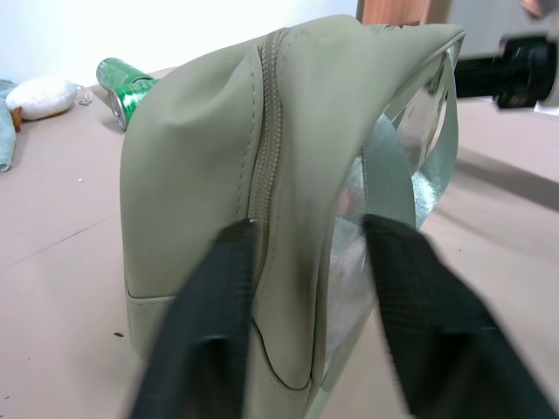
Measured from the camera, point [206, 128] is 11.2 centimetres away.
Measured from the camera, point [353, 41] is 11.3 centimetres away.
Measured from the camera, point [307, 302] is 10.1 centimetres away.
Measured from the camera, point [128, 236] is 12.8 centimetres away.
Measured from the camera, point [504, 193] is 33.3 centimetres away.
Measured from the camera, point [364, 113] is 10.0 centimetres away.
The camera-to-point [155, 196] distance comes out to 12.1 centimetres.
